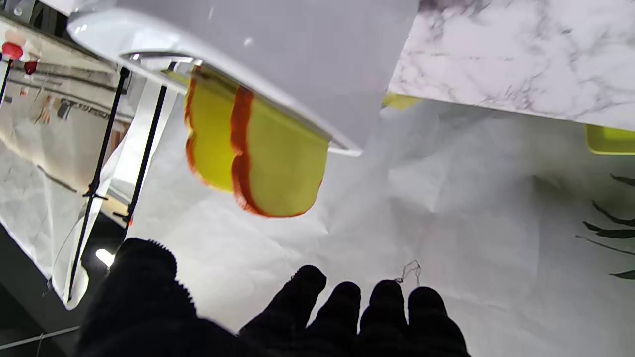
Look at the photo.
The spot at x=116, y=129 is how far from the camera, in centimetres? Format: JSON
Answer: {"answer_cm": 127}
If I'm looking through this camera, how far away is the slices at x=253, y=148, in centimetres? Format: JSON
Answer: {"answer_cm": 17}
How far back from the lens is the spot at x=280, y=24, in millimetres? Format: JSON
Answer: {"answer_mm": 135}
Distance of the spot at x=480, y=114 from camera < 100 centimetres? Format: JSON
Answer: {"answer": true}
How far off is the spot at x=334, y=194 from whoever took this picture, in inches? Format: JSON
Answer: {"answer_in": 33}
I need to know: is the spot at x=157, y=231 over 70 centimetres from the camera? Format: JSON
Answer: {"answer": true}
